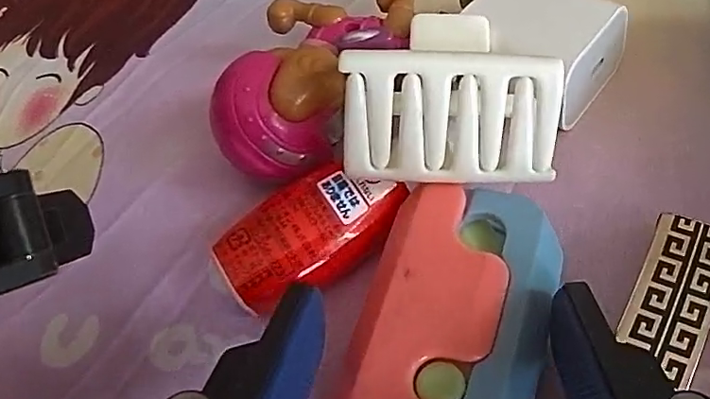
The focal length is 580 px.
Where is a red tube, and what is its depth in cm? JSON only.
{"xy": [309, 231], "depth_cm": 14.1}
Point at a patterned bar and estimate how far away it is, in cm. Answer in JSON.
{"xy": [666, 326], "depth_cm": 11.3}
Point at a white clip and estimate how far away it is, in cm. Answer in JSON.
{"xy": [448, 119], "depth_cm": 13.0}
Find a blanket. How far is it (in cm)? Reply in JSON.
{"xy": [139, 373], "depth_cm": 13.3}
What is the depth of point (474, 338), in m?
0.114
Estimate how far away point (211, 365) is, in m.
0.134
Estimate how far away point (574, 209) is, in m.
0.151
